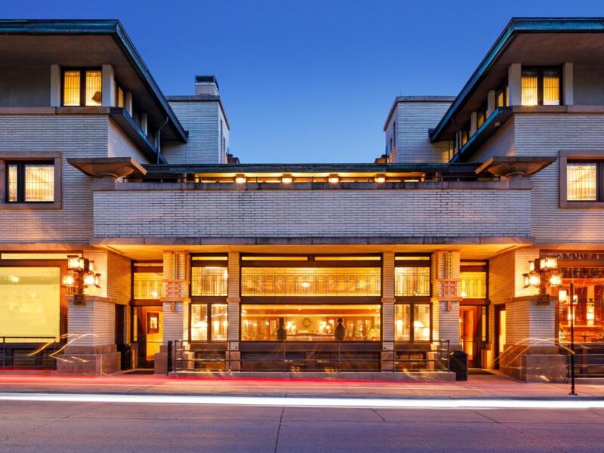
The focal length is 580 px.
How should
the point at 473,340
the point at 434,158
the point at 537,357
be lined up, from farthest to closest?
the point at 434,158
the point at 473,340
the point at 537,357

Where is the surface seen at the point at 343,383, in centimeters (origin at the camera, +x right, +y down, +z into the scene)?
(125, 475, 1747)

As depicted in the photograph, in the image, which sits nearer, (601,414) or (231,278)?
(601,414)

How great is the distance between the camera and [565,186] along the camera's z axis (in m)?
19.4

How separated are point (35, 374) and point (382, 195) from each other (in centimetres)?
1296

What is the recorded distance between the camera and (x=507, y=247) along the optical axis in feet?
62.8

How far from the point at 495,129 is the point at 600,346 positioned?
8.39m

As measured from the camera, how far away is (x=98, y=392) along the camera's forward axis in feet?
50.4

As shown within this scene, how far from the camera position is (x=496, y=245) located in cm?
1879

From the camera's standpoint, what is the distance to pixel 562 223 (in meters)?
19.4

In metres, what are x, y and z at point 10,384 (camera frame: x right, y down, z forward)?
(-8.33, 4.53, 16.63)

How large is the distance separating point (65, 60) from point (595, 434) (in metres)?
19.3

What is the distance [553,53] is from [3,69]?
63.3ft

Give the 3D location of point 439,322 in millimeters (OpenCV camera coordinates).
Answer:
(4712, 3310, 19768)

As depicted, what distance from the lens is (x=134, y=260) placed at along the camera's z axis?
22.6 m

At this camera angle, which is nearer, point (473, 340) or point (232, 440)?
point (232, 440)

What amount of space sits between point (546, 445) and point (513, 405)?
182 inches

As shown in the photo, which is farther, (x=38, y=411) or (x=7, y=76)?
(x=7, y=76)

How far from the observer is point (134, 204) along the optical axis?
62.3ft

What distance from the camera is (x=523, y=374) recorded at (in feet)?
60.6

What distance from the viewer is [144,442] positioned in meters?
9.82

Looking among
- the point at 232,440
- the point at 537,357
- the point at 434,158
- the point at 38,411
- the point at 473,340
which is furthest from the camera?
the point at 434,158

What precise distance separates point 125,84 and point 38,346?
32.8 ft
